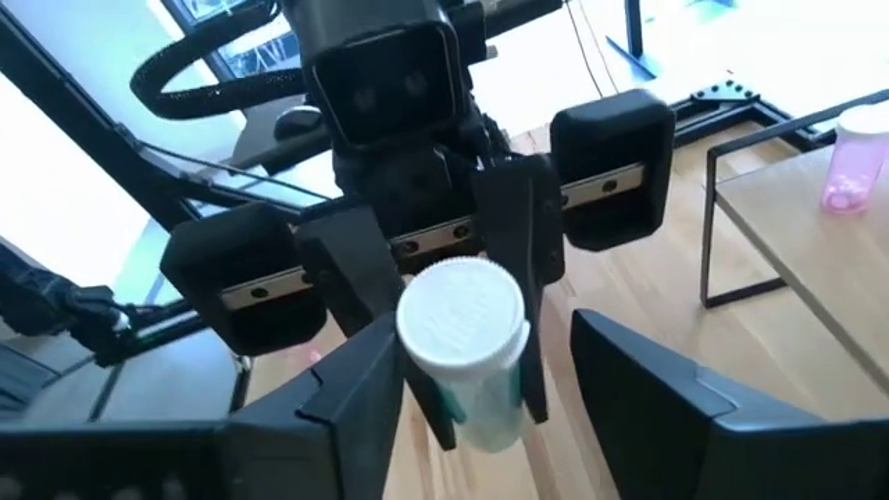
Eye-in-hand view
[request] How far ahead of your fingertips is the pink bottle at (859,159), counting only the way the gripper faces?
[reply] 6.3 in
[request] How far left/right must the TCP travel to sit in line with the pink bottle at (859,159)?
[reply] Right: 8.6 in
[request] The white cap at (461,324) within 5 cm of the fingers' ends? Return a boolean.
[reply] True
